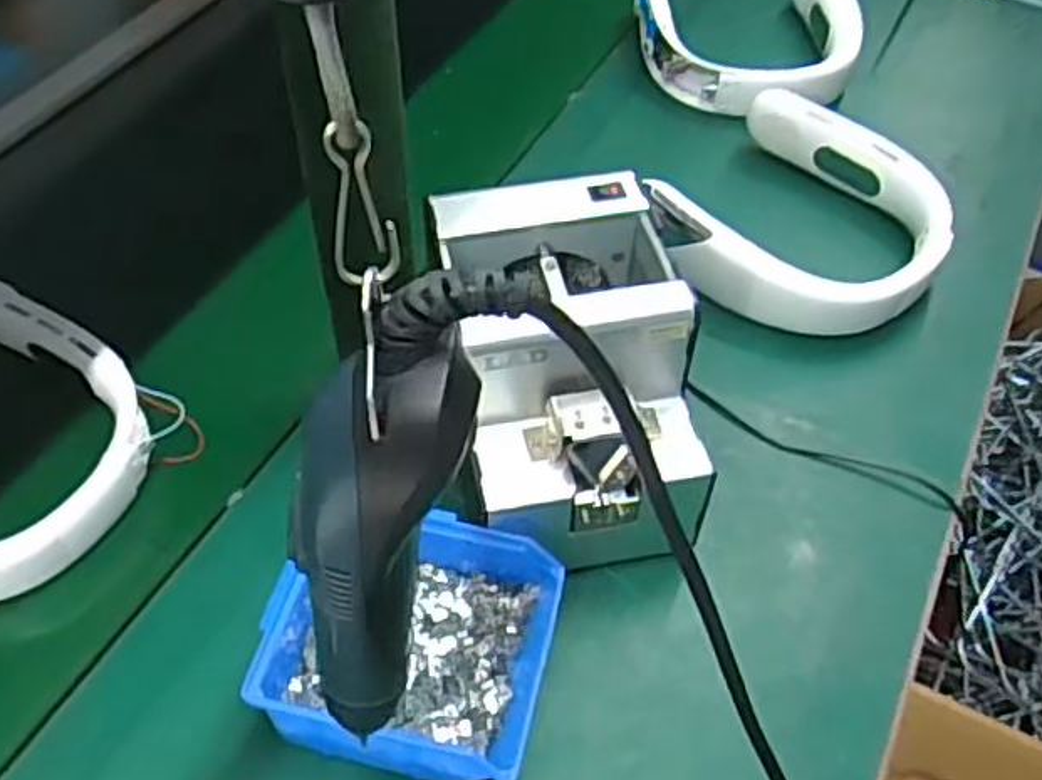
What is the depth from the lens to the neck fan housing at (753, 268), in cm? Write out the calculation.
Edge pixels: (647, 178), (908, 309)
Physical size parallel to the image plane: about 21.8 cm
Size in pixels = sqrt((908 - 647)^2 + (309 - 178)^2) = 292 px
Focal length: about 970 px
Depth = focal length * physical size / size in pixels = 970 * 21.8 / 292 = 72.4 cm
